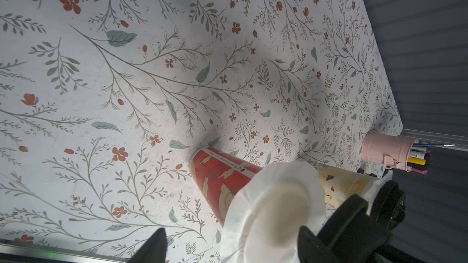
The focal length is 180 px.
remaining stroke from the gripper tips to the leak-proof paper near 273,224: 36 millimetres
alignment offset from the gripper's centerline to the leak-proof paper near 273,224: right 35 millimetres / down 37 millimetres
